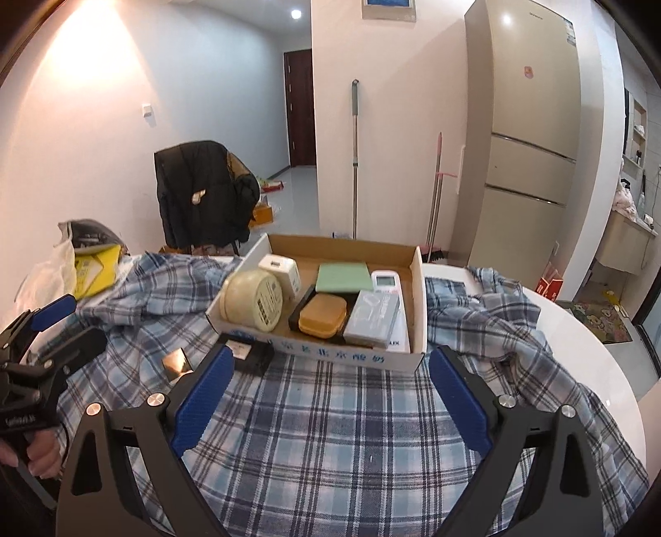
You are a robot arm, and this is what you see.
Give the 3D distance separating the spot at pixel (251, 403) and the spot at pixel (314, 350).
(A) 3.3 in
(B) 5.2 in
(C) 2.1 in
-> A
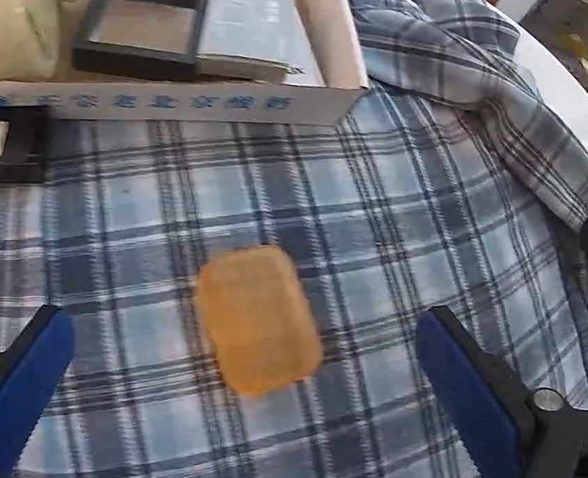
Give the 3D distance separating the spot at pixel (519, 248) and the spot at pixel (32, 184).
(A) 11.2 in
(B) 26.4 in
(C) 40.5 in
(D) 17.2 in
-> A
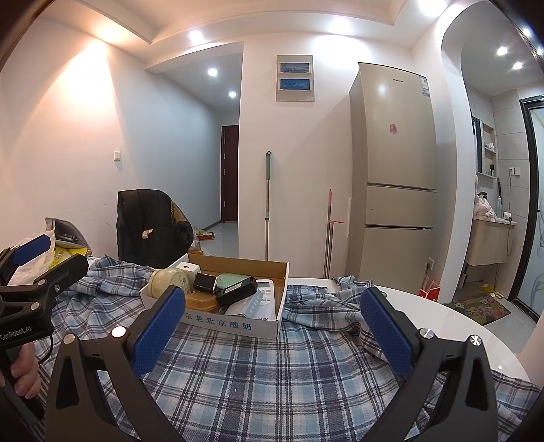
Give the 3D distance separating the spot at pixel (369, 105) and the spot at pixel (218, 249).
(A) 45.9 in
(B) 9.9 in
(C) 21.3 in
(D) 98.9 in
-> D
